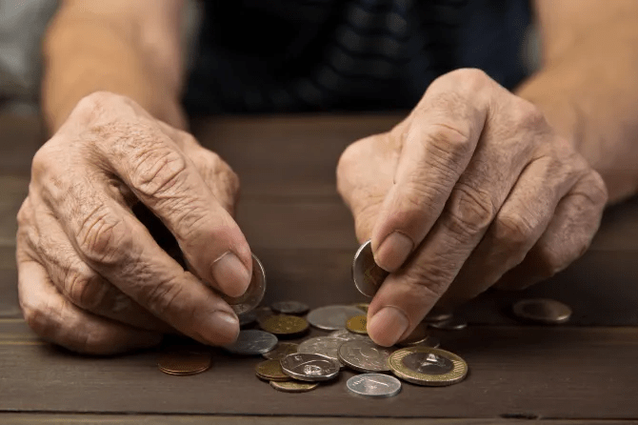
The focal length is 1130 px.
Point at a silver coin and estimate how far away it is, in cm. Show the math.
Position in the image: (250, 291)
Endpoints: (236, 313), (263, 266)
Span in the image = √((263 - 236)² + (313 - 266)²) = 54 px
Real span ≈ 2.0 cm
Depth = focal length × real span / span in the image = 1130 × 2.0 / 54 = 41.9 cm
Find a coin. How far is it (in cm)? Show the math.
Position in the image: (428, 366)
Endpoints: (388, 361), (467, 371)
Span in the image = √((467 - 388)² + (371 - 361)²) = 80 px
Real span ≈ 2.7 cm
Depth = focal length × real span / span in the image = 1130 × 2.7 / 80 = 38.1 cm
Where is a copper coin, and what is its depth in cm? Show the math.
Position in the image: (184, 362)
Endpoints: (157, 363), (210, 361)
Span in the image = √((210 - 157)² + (363 - 361)²) = 53 px
Real span ≈ 1.8 cm
Depth = focal length × real span / span in the image = 1130 × 1.8 / 53 = 38.4 cm
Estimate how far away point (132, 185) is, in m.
0.394
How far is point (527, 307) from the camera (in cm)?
43.1
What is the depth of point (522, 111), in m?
0.421
